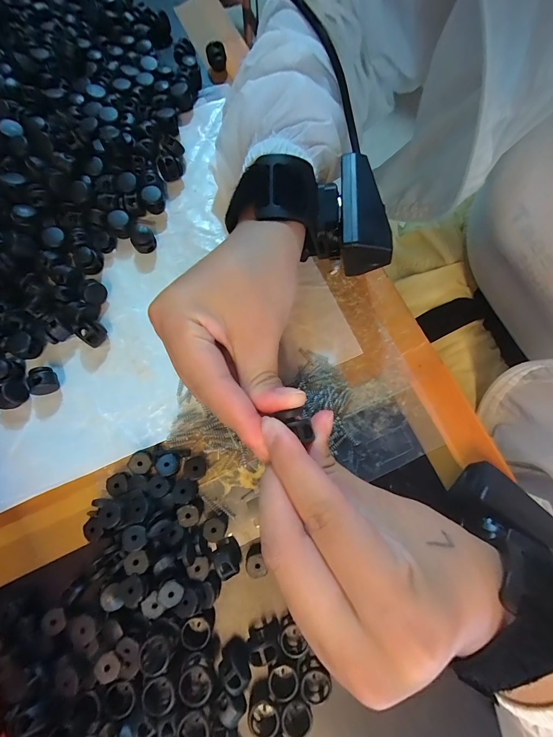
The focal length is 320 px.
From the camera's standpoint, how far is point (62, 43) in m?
0.27

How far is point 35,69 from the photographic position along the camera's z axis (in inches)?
10.78

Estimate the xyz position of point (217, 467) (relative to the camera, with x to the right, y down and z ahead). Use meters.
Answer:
(-0.038, 0.064, 0.208)

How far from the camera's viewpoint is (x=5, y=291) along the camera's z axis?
0.22m

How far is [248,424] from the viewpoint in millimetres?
144

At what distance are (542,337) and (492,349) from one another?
0.09 metres

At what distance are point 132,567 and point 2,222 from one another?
0.24 meters

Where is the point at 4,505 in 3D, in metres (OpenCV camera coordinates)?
(-0.165, 0.083, 0.196)

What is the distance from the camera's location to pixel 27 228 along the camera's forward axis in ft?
0.73

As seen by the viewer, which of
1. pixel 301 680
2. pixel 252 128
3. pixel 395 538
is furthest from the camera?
pixel 252 128

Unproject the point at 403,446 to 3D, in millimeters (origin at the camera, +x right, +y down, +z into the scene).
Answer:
(84, 52, 214)

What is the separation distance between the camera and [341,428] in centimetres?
21.5

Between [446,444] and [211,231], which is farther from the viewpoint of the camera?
[211,231]

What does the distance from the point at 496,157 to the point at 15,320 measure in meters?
0.33

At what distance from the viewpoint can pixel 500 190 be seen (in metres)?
0.21

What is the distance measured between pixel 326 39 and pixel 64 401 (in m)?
0.30

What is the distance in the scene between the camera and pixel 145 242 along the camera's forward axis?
23.7 centimetres

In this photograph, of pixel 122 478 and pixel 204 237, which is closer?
pixel 122 478

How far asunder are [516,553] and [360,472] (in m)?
0.09

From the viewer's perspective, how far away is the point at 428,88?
0.728 feet

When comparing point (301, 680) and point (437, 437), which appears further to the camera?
point (437, 437)

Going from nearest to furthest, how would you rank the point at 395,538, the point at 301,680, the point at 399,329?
the point at 395,538, the point at 301,680, the point at 399,329

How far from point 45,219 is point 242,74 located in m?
0.17
